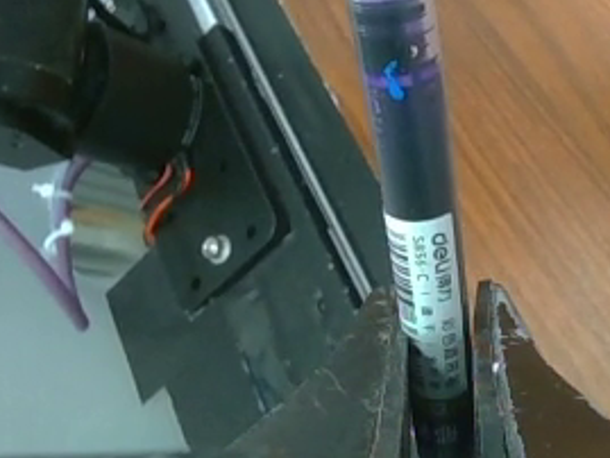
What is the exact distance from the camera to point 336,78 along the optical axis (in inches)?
16.40

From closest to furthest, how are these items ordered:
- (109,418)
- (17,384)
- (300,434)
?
1. (300,434)
2. (109,418)
3. (17,384)

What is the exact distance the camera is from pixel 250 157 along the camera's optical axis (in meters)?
0.428

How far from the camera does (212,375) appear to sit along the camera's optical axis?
42.5 centimetres

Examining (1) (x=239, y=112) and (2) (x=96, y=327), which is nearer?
(1) (x=239, y=112)

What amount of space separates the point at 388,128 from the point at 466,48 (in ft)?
0.915

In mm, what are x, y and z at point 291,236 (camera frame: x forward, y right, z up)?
(411, -5, -3)

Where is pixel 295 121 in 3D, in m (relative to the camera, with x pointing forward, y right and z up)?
(0.430, -0.003, 0.051)

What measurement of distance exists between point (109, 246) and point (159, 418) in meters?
0.102

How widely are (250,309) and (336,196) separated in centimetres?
6.5

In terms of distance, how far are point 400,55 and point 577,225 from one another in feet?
0.791

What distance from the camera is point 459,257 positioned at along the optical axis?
4.56 inches

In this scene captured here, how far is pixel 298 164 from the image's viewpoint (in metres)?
0.425

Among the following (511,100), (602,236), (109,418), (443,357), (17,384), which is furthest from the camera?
(17,384)

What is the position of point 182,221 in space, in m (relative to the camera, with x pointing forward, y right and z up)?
(0.449, -0.058, 0.004)

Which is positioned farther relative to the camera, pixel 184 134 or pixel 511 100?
pixel 184 134

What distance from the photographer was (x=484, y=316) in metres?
0.121

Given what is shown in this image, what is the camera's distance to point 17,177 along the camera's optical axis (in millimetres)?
564

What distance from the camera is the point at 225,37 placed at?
46.5 centimetres

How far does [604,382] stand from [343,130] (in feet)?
0.550

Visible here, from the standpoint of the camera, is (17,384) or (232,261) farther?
(17,384)

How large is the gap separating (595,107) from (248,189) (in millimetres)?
169

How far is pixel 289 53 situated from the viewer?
441 mm
